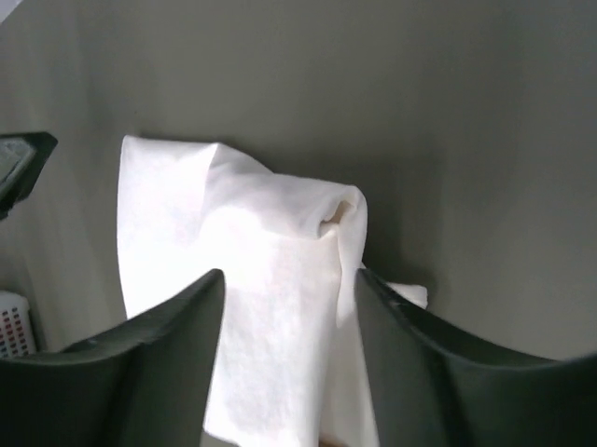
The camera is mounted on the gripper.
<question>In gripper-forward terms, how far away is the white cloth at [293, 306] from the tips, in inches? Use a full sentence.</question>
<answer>Ignoring sideways offset, the white cloth at [293, 306] is ahead of the fingertips along the gripper's pointing direction by 0.7 in.</answer>
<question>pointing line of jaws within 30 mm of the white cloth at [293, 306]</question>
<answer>nope</answer>
